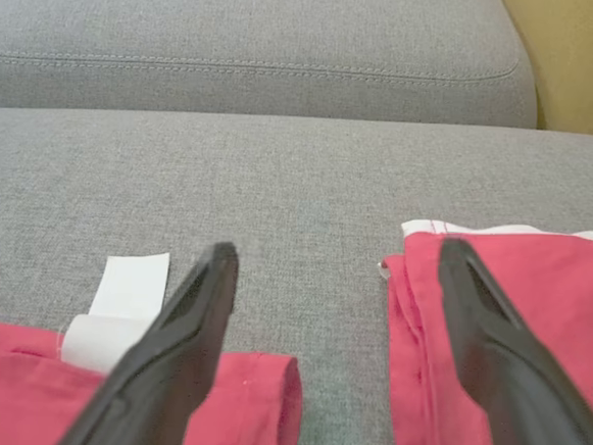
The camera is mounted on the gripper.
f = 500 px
1. Would you say the spot at pixel [547, 98] sits under 200 millimetres away from the camera? True or false?
false
2. Would you say the white tag at [120, 307] sits under 300 millimetres away from the camera? True or false?
true
3. Would you say the spot at pixel [513, 133] sits under 200 millimetres away from the camera? True or false?
false
4. Would you say the spot at pixel [256, 94] sits under 200 millimetres away from the camera? True or false?
false
5. Would you say the spot at pixel [162, 118] sits under 760 millimetres away from the camera? True or false?
true
6. Would you say the spot at pixel [587, 312] sits under 71 millimetres away from the camera? True or false?
false
7. What's the depth of the spot at pixel [266, 57] in this frame?
428 millimetres
